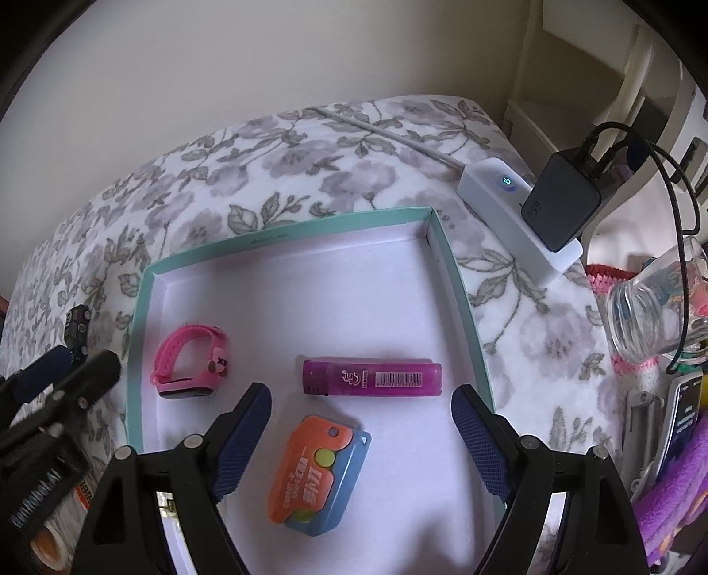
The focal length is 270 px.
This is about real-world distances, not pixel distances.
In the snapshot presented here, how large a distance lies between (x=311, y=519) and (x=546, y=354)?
7.22 inches

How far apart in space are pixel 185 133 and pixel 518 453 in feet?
1.631

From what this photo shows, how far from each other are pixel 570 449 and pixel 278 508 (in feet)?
0.637

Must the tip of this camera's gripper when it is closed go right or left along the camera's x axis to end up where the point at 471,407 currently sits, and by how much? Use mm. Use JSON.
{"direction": "right", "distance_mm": 41}

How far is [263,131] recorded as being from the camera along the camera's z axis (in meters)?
0.278

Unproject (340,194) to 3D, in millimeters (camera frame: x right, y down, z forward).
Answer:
(-16, -101, 221)

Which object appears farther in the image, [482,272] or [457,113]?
[457,113]

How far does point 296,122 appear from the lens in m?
0.278

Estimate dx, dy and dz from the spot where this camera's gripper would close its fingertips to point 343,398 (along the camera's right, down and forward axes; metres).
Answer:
(-0.010, 0.016, 0.029)

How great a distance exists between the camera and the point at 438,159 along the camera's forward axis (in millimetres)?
235

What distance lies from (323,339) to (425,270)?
0.280ft

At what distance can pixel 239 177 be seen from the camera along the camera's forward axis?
0.802 feet

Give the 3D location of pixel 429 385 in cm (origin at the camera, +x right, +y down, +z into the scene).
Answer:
(4.0, 4.2, 14.6)

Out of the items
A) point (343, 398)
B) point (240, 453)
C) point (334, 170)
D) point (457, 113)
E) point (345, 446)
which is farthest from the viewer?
point (457, 113)

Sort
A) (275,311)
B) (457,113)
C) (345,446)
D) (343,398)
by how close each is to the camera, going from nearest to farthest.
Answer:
(345,446)
(343,398)
(275,311)
(457,113)

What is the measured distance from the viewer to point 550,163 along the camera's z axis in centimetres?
11.6

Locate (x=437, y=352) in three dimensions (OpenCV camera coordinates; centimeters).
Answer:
(4.9, 2.6, 16.5)

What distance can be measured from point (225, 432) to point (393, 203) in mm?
203

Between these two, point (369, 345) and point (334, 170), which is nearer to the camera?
point (369, 345)

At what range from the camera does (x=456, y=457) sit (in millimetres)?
139

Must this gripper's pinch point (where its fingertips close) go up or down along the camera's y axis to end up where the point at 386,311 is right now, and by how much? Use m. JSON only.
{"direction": "up", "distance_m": 0.037}

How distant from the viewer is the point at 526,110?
0.274 metres

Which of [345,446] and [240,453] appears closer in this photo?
[240,453]

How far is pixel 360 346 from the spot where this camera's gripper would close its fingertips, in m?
0.043

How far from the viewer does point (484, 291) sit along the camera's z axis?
180 millimetres

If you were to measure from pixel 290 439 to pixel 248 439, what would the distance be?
0.052 meters

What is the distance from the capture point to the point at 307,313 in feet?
0.590
